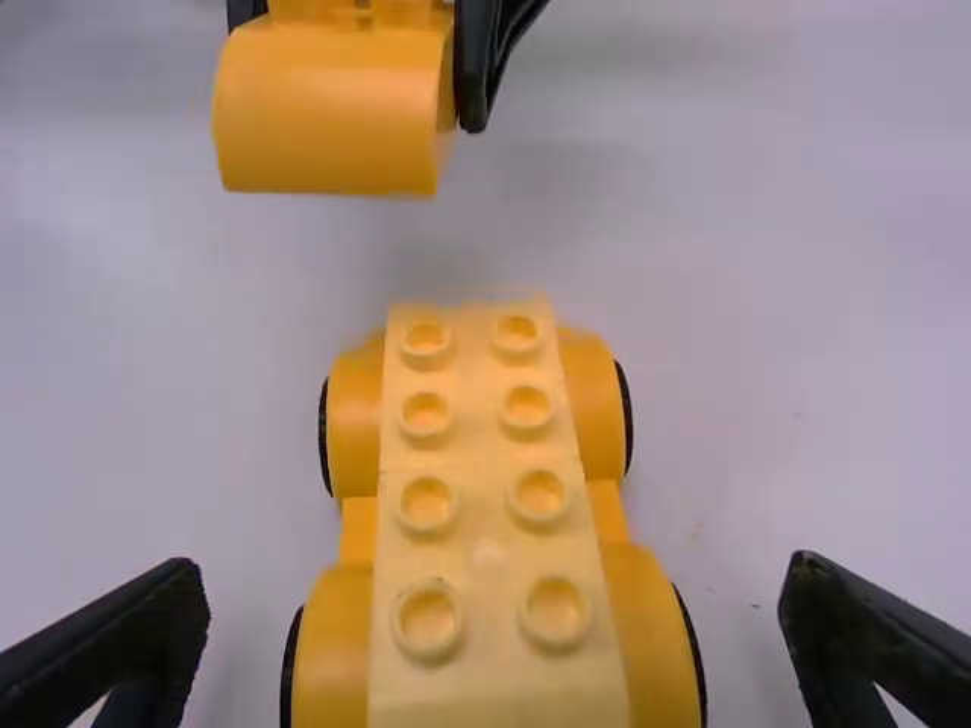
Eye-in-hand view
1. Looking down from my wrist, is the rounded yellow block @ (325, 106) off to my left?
yes
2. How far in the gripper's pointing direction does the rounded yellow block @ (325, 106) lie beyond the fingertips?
Still 2.0 centimeters.
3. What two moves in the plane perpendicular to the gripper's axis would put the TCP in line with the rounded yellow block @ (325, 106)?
It's 2.3 centimeters left and 7.0 centimeters up.
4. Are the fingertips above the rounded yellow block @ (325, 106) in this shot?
No.
